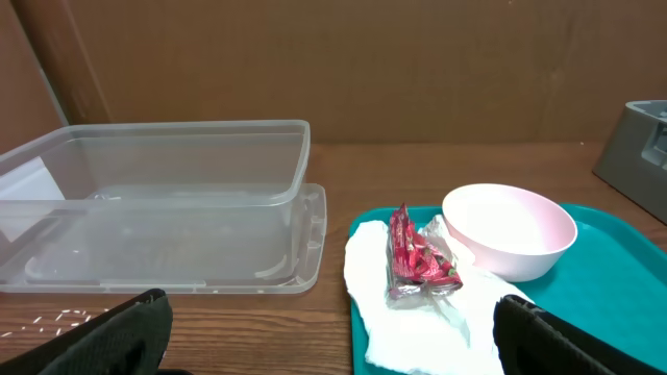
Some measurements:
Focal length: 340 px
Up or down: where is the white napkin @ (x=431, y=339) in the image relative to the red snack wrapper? down
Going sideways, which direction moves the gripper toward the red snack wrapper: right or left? right
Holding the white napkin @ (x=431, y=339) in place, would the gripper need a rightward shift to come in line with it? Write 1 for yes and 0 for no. 1
